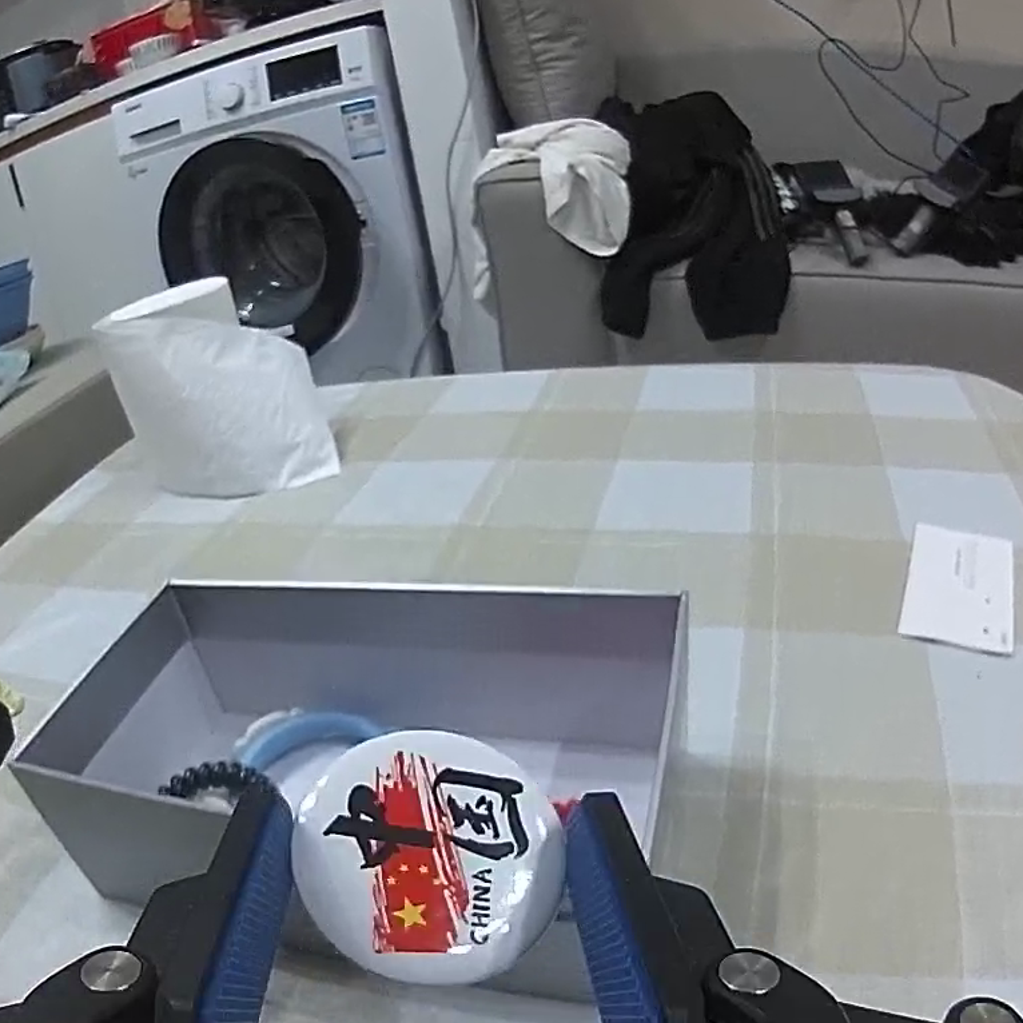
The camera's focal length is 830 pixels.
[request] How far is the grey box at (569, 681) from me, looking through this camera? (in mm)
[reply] about 253mm
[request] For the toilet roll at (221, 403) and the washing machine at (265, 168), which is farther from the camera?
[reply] the washing machine
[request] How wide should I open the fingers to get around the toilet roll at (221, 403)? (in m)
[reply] about 0.124m
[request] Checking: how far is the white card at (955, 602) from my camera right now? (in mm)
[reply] about 288mm
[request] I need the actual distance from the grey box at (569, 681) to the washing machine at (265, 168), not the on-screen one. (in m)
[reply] about 1.406m
